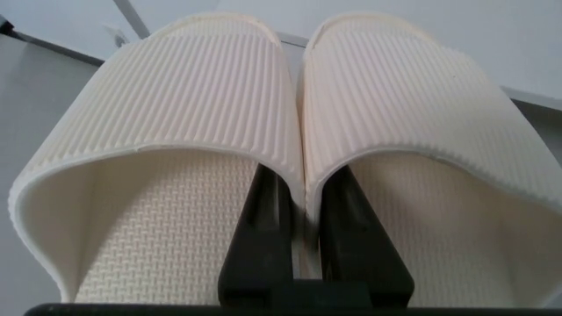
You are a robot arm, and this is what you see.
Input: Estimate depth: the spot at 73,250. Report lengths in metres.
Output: around 0.166 metres
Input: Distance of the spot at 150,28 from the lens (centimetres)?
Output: around 69.6 centimetres
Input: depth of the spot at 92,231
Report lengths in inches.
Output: around 6.6 inches
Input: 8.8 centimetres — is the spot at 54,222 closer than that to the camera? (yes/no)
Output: no
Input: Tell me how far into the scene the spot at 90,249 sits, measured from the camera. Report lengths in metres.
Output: around 0.166 metres
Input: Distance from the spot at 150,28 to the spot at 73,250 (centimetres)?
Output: around 67.3 centimetres
